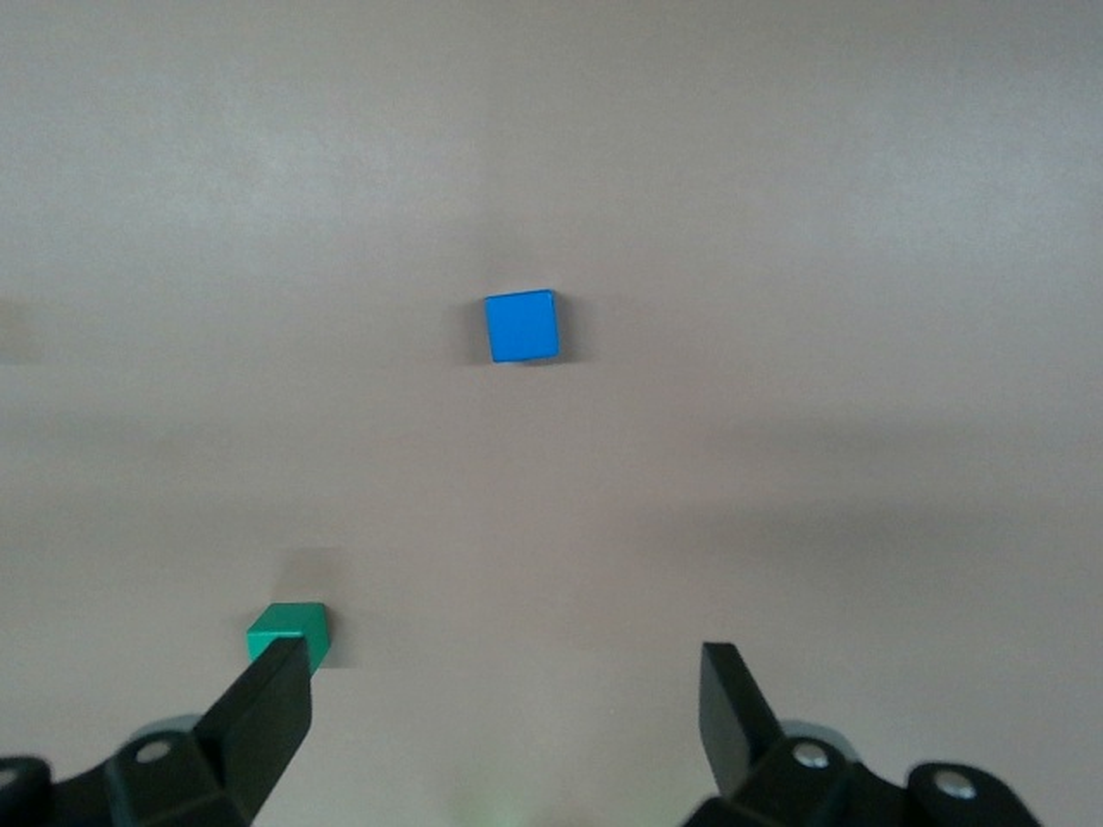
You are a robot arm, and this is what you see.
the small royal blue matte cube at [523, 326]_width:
5.1cm
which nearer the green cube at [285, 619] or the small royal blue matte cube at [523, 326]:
The small royal blue matte cube
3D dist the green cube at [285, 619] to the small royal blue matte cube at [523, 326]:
32.7cm
